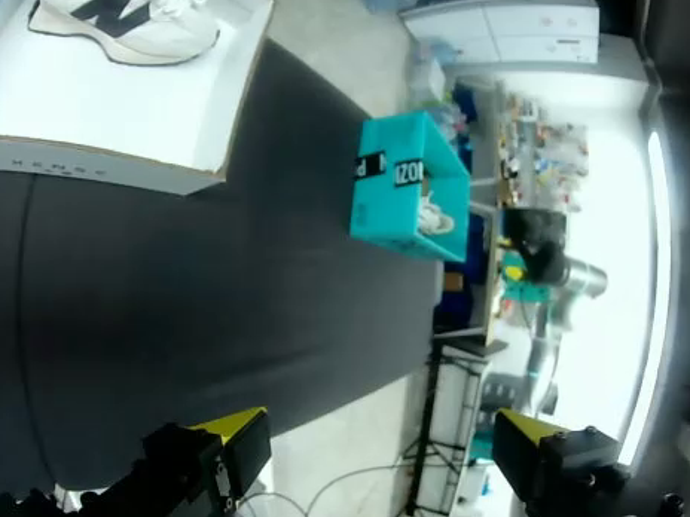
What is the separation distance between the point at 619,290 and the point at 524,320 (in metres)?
1.113

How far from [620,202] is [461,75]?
2229 millimetres

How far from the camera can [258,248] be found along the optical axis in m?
0.485

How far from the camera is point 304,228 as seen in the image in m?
0.570

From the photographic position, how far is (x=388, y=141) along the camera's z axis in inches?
25.51

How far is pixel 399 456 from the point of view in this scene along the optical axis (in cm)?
283.0

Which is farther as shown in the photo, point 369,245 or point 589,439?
point 369,245

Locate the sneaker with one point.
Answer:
[127, 5]

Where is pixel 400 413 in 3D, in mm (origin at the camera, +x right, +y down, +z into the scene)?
(525, 1528, 2791)

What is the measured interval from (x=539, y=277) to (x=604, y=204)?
9.589 feet

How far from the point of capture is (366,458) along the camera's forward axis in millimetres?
2264

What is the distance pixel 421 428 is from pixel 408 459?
0.420 m

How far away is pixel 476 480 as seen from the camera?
2.507 metres

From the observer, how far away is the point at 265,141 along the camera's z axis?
47.9 cm

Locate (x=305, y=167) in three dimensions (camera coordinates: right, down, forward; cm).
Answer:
(-7.5, -16.9, 56.1)

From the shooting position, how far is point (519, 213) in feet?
8.372

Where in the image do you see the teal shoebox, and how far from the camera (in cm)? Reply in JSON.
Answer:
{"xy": [409, 196], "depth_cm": 60.2}

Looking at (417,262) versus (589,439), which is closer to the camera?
(589,439)
